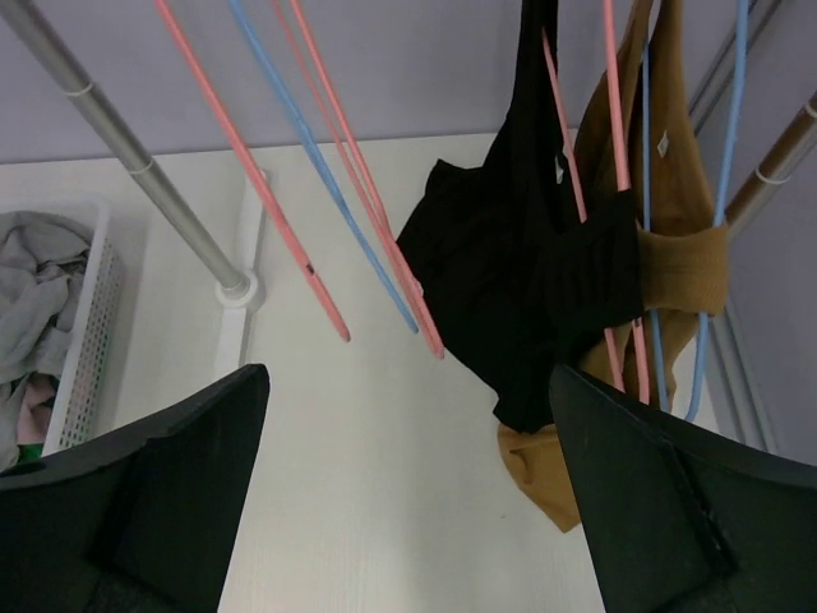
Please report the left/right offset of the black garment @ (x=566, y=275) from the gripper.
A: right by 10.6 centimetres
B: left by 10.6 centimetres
A
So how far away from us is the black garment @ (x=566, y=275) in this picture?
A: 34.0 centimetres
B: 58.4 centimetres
A
